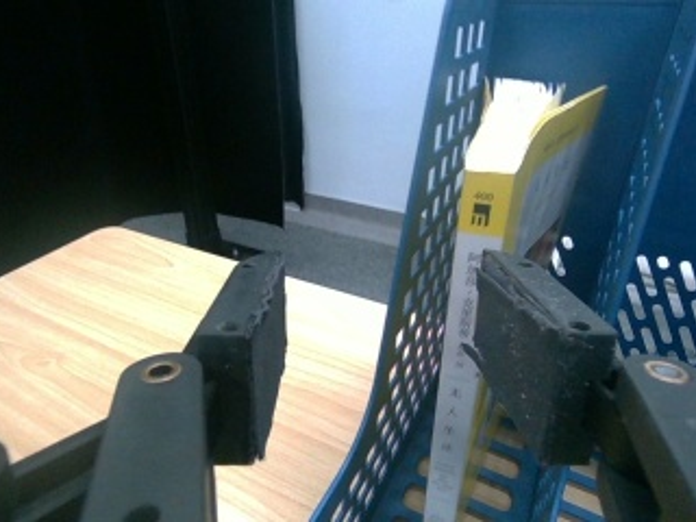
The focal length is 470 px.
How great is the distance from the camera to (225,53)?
4.485 feet

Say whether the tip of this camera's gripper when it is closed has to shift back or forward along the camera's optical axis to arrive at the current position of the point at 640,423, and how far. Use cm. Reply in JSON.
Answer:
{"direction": "back", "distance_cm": 5.4}

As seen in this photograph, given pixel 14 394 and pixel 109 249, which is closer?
pixel 14 394

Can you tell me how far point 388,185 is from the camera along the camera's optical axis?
1.927 meters

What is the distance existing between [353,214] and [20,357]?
5.620 ft

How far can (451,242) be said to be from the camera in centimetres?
27.4

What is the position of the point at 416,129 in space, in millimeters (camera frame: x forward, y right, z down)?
(1760, 254, -490)

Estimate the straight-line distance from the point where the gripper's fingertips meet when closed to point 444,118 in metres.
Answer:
0.120

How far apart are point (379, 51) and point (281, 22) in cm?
38.5

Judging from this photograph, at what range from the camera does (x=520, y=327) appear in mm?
82

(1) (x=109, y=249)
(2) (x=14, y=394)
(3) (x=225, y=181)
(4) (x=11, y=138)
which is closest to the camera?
(2) (x=14, y=394)

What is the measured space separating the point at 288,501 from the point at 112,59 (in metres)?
1.465

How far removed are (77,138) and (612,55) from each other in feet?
4.745

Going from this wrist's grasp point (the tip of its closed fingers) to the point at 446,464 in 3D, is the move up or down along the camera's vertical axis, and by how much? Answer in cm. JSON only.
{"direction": "down", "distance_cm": 7.8}

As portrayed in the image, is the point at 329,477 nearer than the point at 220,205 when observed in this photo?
Yes

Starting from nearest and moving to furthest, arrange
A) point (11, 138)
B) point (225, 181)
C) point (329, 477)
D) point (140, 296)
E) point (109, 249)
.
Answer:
point (329, 477) < point (140, 296) < point (109, 249) < point (11, 138) < point (225, 181)

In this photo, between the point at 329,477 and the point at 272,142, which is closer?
the point at 329,477

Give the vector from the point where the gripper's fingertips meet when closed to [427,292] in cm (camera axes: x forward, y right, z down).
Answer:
(14.3, 3.5, 1.1)

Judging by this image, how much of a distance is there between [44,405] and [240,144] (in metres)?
1.250

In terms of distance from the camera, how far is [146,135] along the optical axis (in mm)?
1513

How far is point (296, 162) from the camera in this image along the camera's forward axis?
2.036 m

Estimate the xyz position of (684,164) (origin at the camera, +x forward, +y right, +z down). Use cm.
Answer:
(23.2, 16.5, -4.8)

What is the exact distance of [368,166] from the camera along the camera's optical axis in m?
1.922

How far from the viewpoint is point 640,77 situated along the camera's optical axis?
8.85 inches

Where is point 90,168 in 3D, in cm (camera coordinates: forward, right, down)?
(139.2, -76.8, -27.6)

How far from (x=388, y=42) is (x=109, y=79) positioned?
91.9cm

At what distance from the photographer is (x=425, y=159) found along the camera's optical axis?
19.4 cm
